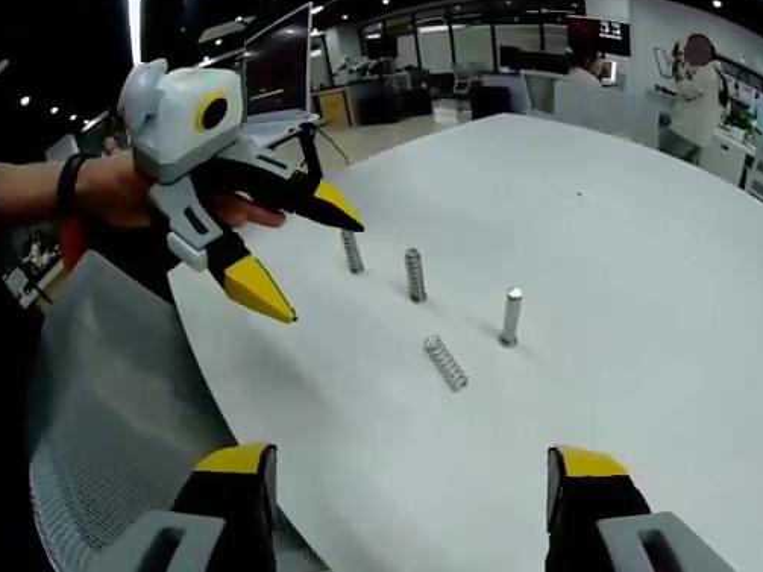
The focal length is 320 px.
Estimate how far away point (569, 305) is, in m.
0.295
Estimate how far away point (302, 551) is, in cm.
16.9
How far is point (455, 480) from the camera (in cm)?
19.7
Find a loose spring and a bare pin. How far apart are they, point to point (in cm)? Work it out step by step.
Loose spring: pixel (442, 363), depth ≈ 26.7 cm
Bare pin: pixel (511, 314), depth ≈ 24.8 cm
Offset across the image ≈ 6.8 cm
Depth offset = 26.7 - 24.8 = 1.9 cm
Straight-line distance = √(offset across the image² + depth offset²) = √(6.8² + 1.9²) = 7.1 cm
